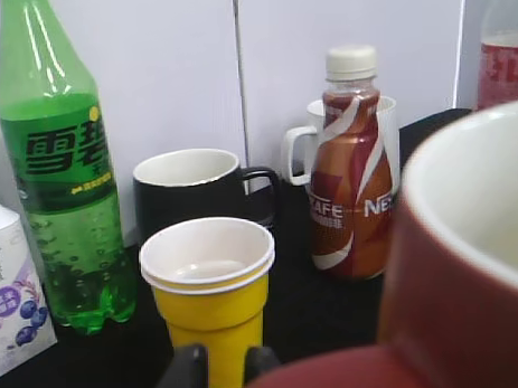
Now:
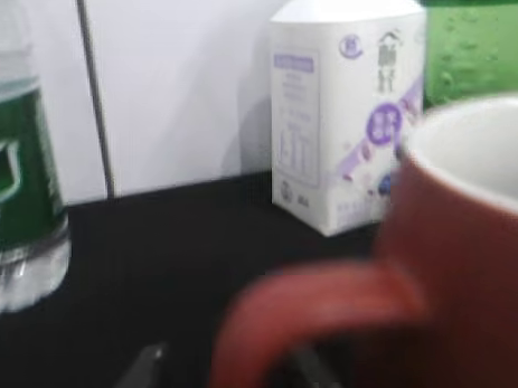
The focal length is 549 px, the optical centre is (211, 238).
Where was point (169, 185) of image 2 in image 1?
out of view
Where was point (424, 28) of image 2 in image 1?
[18, 231]
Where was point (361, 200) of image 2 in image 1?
[4, 355]
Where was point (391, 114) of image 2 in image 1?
[8, 293]
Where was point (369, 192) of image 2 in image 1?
[9, 347]
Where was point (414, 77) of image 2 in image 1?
[21, 264]
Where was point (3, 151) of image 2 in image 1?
out of view
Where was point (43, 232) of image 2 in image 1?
out of view
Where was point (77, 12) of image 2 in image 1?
out of view
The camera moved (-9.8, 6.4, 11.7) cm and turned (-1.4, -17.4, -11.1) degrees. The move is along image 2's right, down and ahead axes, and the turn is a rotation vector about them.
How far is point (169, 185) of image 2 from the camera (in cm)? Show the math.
Match in image 1: out of view, so can't triangulate
Estimated depth ≈ 30.7 cm
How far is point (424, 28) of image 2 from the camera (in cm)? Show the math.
Match in image 1: (18, 231)
Lens distortion: small
Without the rotation = (18, 231) rotated by (1.4, 17.4, 11.1) degrees = (197, 199)
Parallax in x = 197 - 424 = -227 px
Pixels from centre = 197 - 211 = -14 px
Depth = (focal length × move right - pixels from centre × move ahead) / parallax = (549 × (-9.8) - (-14) × 11.7) / (-227) = (-5380.2 - (-163.8)) / (-227) = -5216.4 / (-227) = 23.0 cm
